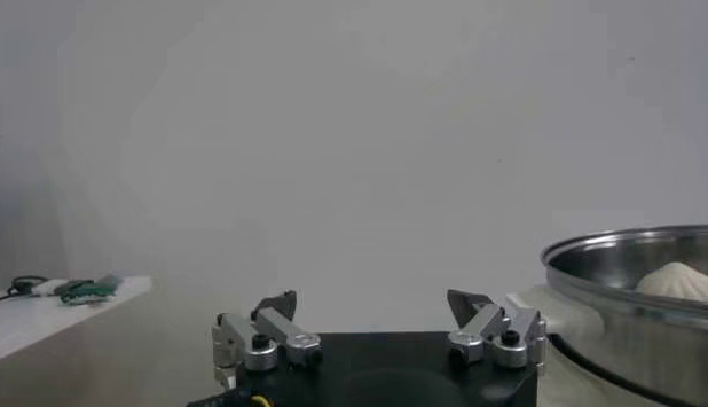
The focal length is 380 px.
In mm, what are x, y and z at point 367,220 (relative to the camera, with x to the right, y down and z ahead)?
(23, 30, 656)

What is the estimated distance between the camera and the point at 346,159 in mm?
652

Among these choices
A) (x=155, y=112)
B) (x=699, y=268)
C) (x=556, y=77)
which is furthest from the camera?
(x=155, y=112)

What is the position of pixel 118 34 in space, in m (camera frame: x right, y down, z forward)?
(-0.419, -0.299, 0.666)

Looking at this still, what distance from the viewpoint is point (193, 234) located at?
2.237 feet

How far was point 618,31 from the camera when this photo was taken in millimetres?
603

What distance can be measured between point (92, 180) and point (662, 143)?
0.994m

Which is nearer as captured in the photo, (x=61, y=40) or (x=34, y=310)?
(x=34, y=310)

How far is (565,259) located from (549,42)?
392 mm

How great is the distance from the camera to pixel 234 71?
25.85 inches

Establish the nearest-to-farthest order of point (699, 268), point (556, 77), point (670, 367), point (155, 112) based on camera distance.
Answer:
point (670, 367), point (699, 268), point (556, 77), point (155, 112)

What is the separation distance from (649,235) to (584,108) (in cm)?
26.5

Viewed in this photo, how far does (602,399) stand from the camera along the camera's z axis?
0.916ft

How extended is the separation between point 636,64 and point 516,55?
19.1 cm

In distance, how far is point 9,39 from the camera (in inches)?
26.78

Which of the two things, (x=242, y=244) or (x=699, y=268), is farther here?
(x=242, y=244)

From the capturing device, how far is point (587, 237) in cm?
43.6

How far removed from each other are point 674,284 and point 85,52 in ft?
3.014

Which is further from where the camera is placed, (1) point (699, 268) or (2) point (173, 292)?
(2) point (173, 292)

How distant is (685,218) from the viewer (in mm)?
617

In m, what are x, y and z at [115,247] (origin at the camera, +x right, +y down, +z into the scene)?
(-0.446, 0.081, 0.695)

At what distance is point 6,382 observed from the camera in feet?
2.380

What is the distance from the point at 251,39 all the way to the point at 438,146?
370 millimetres
